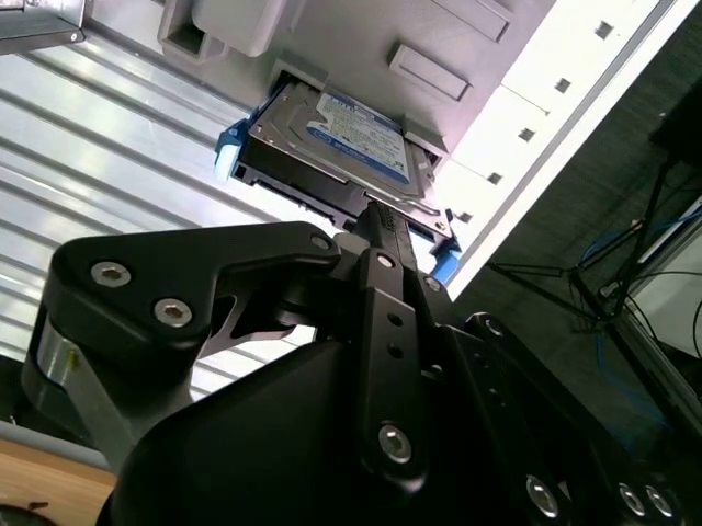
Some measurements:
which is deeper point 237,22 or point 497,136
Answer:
My answer is point 497,136.
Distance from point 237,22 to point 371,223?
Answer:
Roughly 9.3 cm.
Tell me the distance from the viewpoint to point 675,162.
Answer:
The camera is 110.1 cm from point 675,162.
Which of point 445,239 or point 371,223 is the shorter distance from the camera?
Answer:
point 371,223
